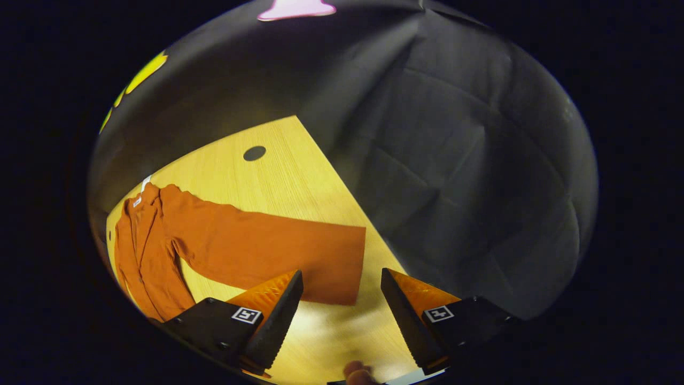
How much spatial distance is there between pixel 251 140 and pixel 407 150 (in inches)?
18.31

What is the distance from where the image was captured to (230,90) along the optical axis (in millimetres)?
257

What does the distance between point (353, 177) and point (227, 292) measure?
0.668 m

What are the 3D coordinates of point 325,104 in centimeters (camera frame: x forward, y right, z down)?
(43.5, -5.1, -30.9)

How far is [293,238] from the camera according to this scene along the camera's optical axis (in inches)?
9.04

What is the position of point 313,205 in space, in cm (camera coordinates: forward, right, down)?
(26.9, -4.6, 1.6)

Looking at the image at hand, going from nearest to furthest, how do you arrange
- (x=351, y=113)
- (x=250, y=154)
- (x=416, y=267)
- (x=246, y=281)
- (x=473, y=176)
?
(x=246, y=281)
(x=250, y=154)
(x=473, y=176)
(x=351, y=113)
(x=416, y=267)

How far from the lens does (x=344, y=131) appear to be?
56.2 centimetres

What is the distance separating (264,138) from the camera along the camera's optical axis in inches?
14.62

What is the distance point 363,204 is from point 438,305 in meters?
0.729

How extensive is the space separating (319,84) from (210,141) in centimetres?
35.8

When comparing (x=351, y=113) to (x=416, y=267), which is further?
(x=416, y=267)

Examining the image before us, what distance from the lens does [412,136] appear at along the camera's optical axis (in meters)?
0.480

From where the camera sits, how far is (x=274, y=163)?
0.320m

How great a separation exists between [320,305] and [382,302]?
82 millimetres

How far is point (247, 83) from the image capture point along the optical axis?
0.269 m

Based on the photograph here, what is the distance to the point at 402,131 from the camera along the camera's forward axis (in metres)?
0.494

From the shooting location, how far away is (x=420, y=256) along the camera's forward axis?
68.1cm

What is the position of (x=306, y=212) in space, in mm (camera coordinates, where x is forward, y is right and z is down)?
(261, -56, 27)

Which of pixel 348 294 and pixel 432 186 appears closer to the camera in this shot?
pixel 348 294

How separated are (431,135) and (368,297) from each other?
19.29 inches

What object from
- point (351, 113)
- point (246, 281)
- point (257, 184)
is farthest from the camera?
point (351, 113)

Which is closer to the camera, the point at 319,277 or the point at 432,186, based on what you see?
the point at 319,277
